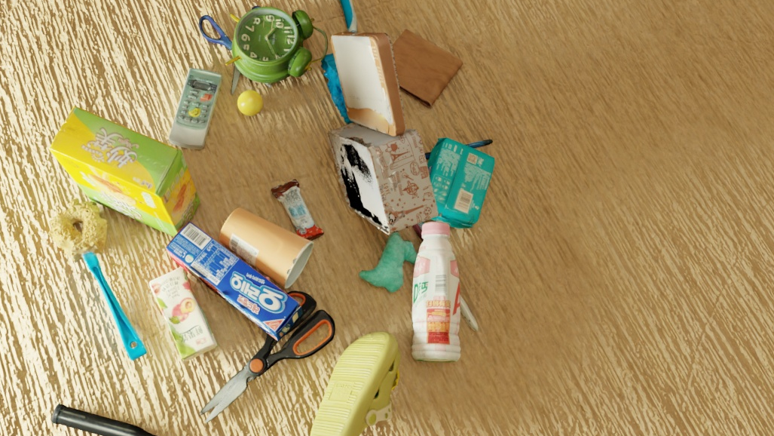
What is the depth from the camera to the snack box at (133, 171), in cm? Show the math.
Edges: (53, 139), (199, 202)
True span across the line of sight ≈ 22.0 cm
Apparent span = sqrt((199 - 53)^2 + (202 - 139)^2) = 159 px
Focal length ≈ 690 px
Depth = focal length * true span / apparent span = 690 * 22.0 / 159 = 95.5 cm
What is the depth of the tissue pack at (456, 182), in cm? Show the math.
Edges: (457, 141), (457, 228)
True span across the line of sight ≈ 13.2 cm
Apparent span = 228 - 141 = 87 px
Depth = focal length * true span / apparent span = 690 * 13.2 / 87 = 104.7 cm
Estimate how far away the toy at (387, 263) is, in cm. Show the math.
Edges: (410, 241), (374, 286)
True span across the line of sight ≈ 8.5 cm
Apparent span = sqrt((410 - 374)^2 + (286 - 241)^2) = 58 px
Depth = focal length * true span / apparent span = 690 * 8.5 / 58 = 101.1 cm
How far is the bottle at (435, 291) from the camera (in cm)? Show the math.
Edges: (436, 221), (435, 361)
True span across the line of sight ≈ 20.0 cm
Apparent span = sqrt((436 - 435)^2 + (361 - 221)^2) = 140 px
Depth = focal length * true span / apparent span = 690 * 20.0 / 140 = 98.6 cm
